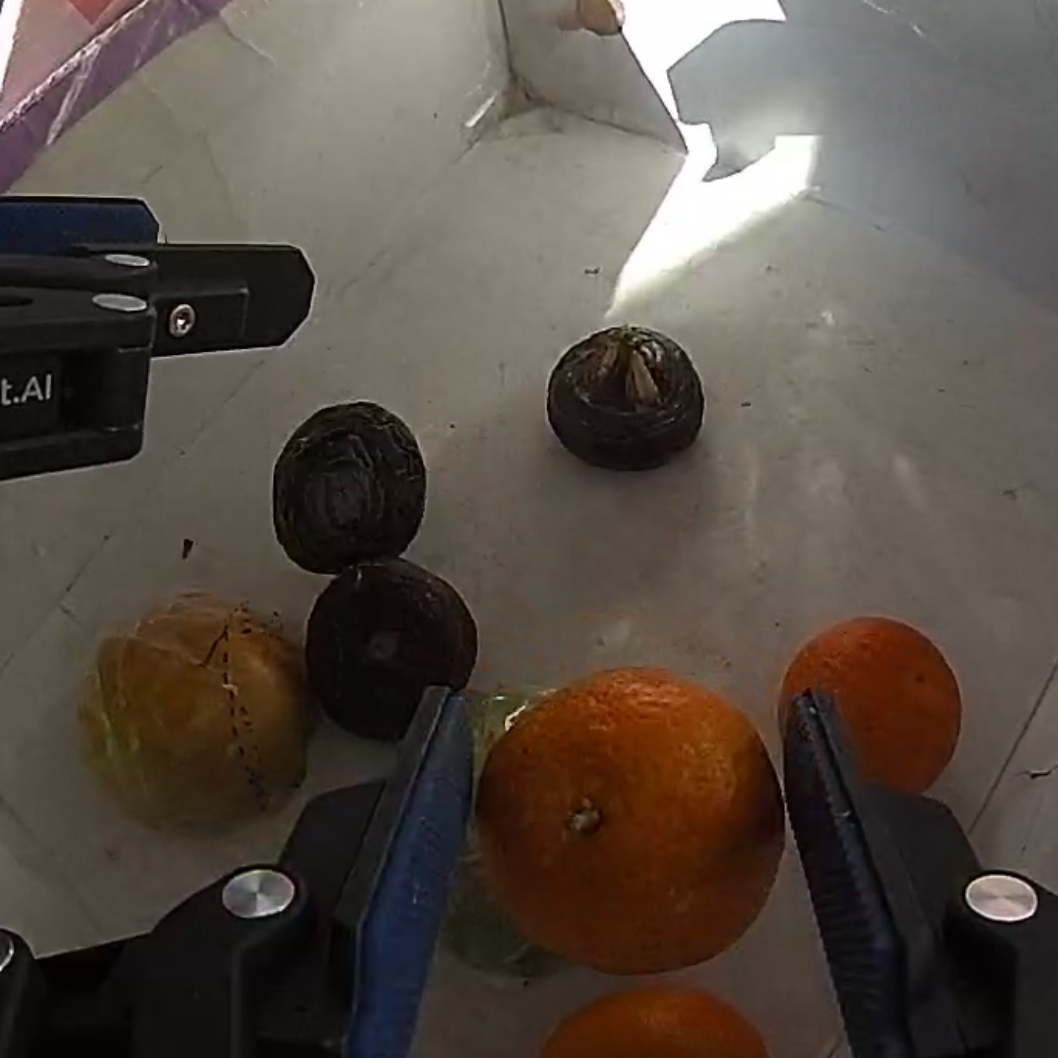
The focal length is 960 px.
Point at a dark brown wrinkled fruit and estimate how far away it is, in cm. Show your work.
Pixel: (621, 396)
Endpoints: (547, 397), (703, 397)
Apparent size = 703 - 547 = 156 px
Real size: about 3.9 cm
Distance from the camera = focal length * real size / apparent size = 960 * 3.9 / 156 = 24.0 cm
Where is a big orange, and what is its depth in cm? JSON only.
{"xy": [630, 799], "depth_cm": 9.3}
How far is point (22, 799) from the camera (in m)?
0.216
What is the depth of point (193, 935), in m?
0.068
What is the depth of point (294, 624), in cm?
23.5
